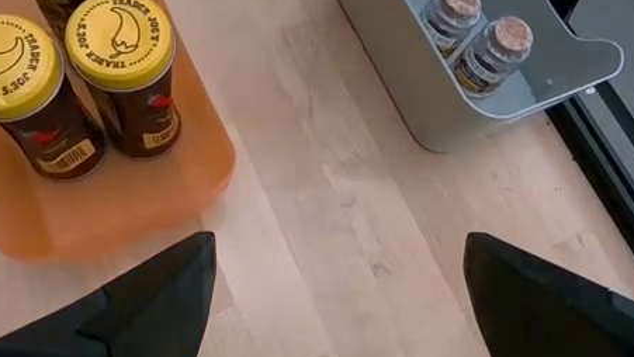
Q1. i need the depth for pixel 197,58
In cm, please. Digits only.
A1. 33.8

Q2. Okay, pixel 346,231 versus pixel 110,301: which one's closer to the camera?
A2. pixel 110,301

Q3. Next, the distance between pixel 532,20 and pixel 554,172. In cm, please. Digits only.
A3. 12.3

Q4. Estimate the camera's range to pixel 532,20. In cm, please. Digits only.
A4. 36.8

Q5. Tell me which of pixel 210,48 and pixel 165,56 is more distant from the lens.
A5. pixel 210,48

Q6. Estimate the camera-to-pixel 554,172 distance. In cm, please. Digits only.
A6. 37.7

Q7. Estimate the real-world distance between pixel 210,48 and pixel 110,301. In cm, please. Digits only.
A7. 30.3

